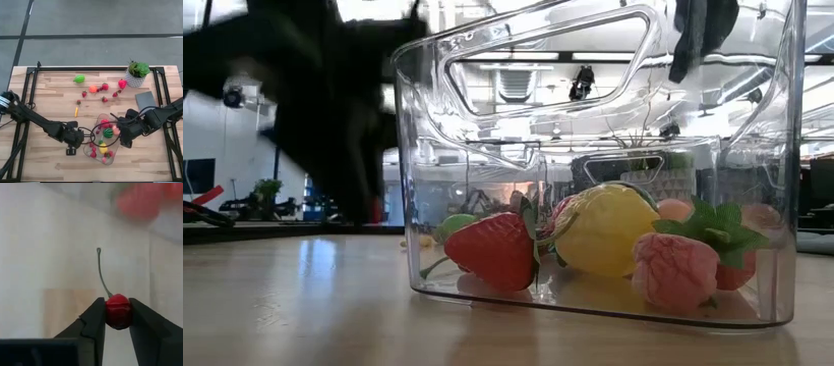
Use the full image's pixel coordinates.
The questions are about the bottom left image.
1. How far does the thin stem at (100,272) lie from the point of view of this shot? Reply in plain English.
Measured from the camera, the thin stem at (100,272) is 13.3 cm away.
2. For the surface at (160,192) and the surface at (134,338), which is farther from the camera? Reply in plain English.
Looking at the surface at (160,192) and the surface at (134,338), the one further back is the surface at (160,192).
3. Is the surface at (133,217) less than 6 cm from the camera? Reply YES or NO.
NO
4. Straight-line distance, the surface at (135,252) to the thin stem at (100,272)? Reply in plain English.
The surface at (135,252) and the thin stem at (100,272) are 3.3 cm apart.
5. From the camera, how far is the surface at (23,291)? Reply in plain English.
The camera sees the surface at (23,291) at a depth of 13.5 cm.
6. dist the surface at (23,291) to the surface at (65,216)? Reply in plain English.
From the surface at (23,291) to the surface at (65,216) it is 7.0 cm.
7. In this picture, how far from the camera is the surface at (65,216)? Reply in plain English.
Seen from the camera, the surface at (65,216) lies at a depth of 13.7 cm.
8. Say the depth of the surface at (48,218). Reply in plain English.
The distance between the camera and the surface at (48,218) comes out to 13.8 cm.
